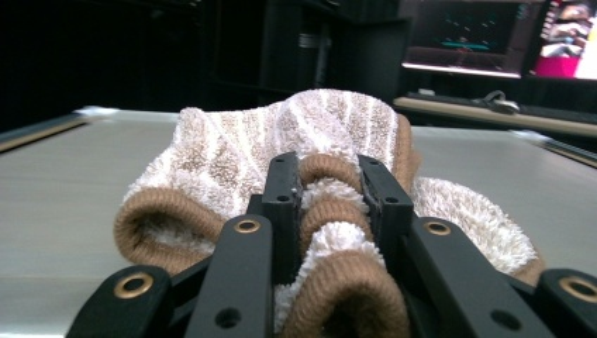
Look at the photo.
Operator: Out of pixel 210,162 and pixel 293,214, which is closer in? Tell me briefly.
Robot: Pixel 293,214, by the look of it.
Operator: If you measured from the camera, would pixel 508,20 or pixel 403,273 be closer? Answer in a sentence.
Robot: Pixel 403,273 is closest.
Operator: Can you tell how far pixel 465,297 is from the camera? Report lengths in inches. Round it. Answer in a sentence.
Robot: It's roughly 2 inches from the lens.
